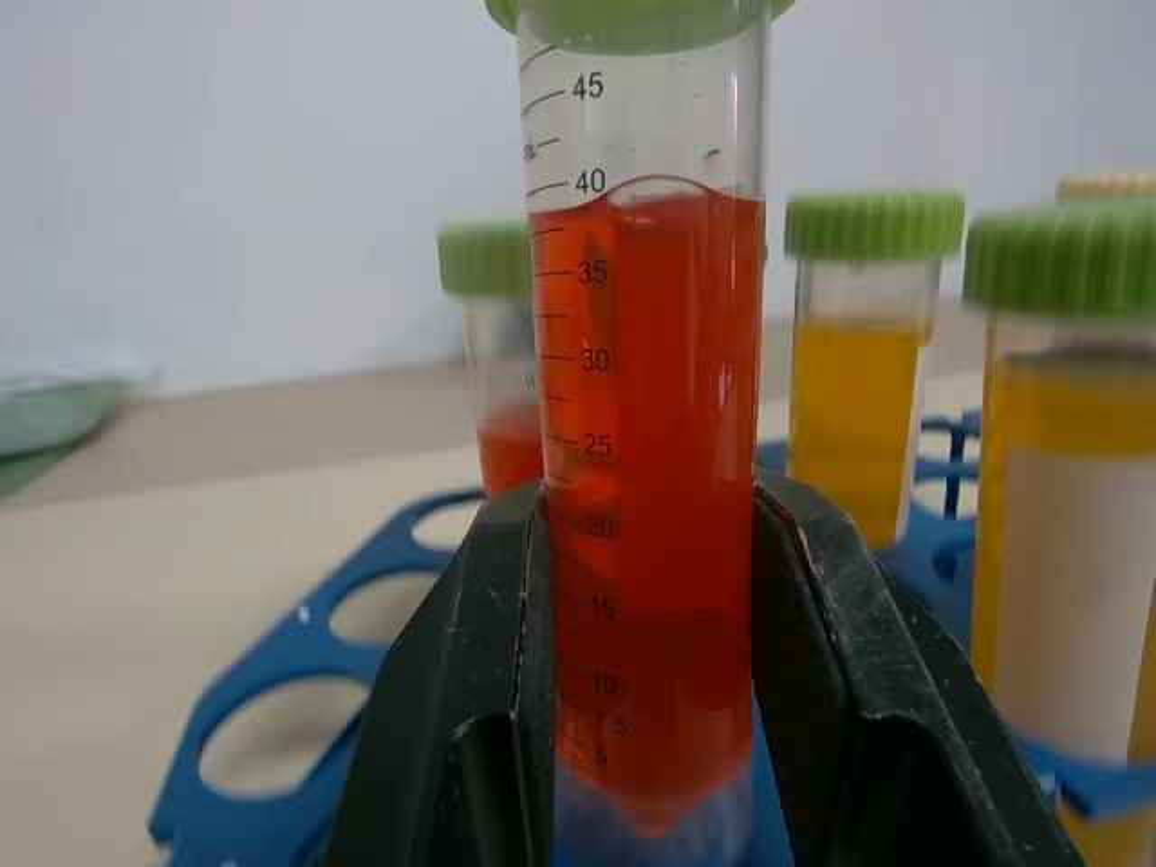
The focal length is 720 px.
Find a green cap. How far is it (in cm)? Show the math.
Location: (1070, 261)
Edge pixels: (1060, 206), (1060, 313)
Apparent span = 313 - 206 = 107 px
Physical span ≈ 1.4 cm
Depth = focal length · physical span / apparent span = 720 · 1.4 / 107 = 9.4 cm
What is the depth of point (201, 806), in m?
0.10
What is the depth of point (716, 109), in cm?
6.9
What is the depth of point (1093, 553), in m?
0.10
